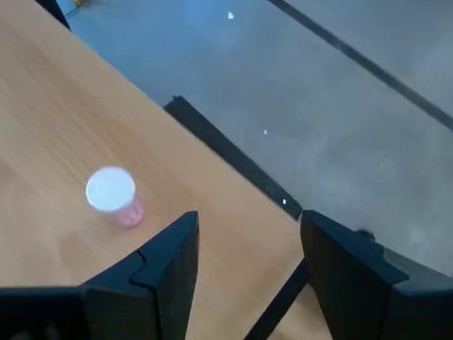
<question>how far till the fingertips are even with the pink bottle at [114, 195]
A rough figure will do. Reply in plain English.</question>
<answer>The forward distance from the fingertips along the approach axis to the pink bottle at [114, 195] is 6 cm.</answer>
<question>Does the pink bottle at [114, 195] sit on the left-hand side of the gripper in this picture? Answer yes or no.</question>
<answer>yes</answer>
